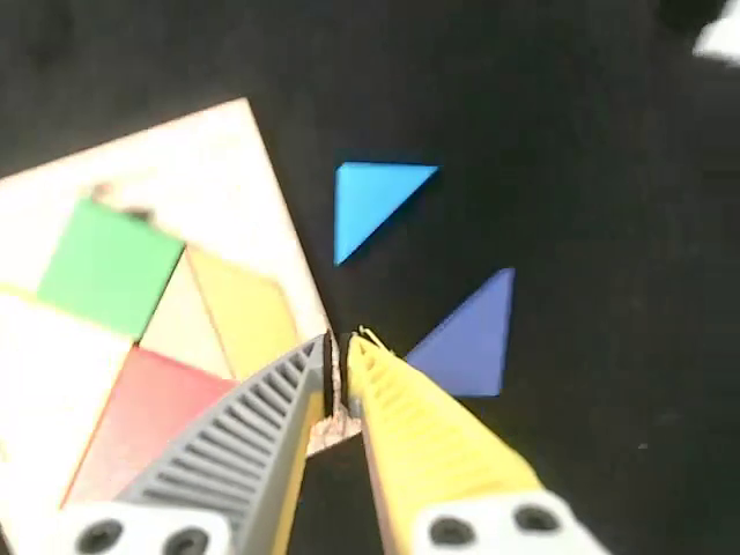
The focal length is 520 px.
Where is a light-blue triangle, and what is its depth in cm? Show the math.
Position in the image: (370, 201)
Edges: (338, 166), (388, 217)
Apparent span = √((388 - 338)² + (217 - 166)²) = 71 px
Physical span ≈ 2.6 cm
Depth = focal length · physical span / apparent span = 520 · 2.6 / 71 = 19.0 cm
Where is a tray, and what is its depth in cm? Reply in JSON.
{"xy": [220, 146], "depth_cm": 17.9}
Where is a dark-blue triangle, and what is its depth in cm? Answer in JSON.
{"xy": [470, 340], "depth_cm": 19.9}
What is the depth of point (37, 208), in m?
0.171
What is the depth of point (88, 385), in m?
0.176
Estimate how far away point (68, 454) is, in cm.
17.6
